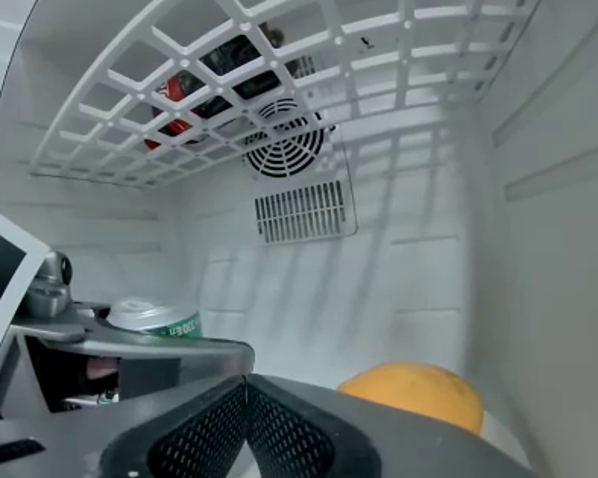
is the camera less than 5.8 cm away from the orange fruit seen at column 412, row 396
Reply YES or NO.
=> NO
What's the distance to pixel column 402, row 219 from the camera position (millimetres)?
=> 198
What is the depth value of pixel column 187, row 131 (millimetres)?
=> 160
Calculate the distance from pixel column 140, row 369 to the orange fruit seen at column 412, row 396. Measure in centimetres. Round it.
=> 13
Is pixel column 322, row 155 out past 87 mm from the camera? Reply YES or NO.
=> YES
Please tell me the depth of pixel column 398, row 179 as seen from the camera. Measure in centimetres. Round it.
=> 20
